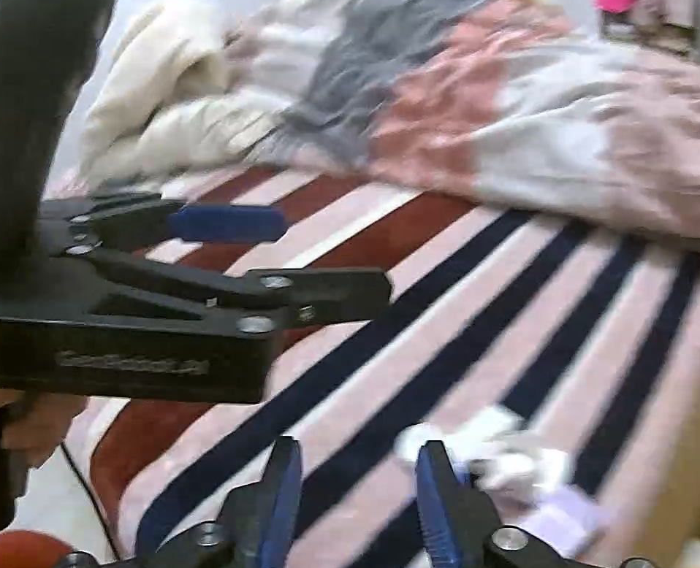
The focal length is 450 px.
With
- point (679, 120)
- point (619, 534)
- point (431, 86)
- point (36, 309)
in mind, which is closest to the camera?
point (36, 309)

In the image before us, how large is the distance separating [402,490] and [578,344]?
0.186m

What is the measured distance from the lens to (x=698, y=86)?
0.399 m

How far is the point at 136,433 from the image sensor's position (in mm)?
315

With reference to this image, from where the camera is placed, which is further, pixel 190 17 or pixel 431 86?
pixel 190 17

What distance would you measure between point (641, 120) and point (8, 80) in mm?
507

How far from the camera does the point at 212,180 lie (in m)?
0.661

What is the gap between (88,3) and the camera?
3.25 inches

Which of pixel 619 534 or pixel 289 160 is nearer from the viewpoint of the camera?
pixel 619 534

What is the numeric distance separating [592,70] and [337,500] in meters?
0.546

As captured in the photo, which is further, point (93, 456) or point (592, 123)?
point (592, 123)

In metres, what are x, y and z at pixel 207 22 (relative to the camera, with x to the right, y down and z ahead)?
(-0.258, -0.490, 0.703)

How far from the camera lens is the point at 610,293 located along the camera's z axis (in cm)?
37.1

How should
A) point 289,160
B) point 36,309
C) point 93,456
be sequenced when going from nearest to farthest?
point 36,309
point 93,456
point 289,160

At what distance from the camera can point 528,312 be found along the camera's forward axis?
0.366m

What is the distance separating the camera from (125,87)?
654 mm

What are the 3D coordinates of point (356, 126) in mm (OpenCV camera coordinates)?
(8, -218, 597)

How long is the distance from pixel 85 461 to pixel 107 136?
0.602m

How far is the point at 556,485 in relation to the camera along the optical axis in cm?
22.4

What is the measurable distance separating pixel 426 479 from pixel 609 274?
0.383 m

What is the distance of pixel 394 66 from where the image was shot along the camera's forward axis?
597 mm

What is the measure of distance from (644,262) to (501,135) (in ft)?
0.692

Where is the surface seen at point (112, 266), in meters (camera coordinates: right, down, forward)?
(-0.060, -0.006, 0.104)
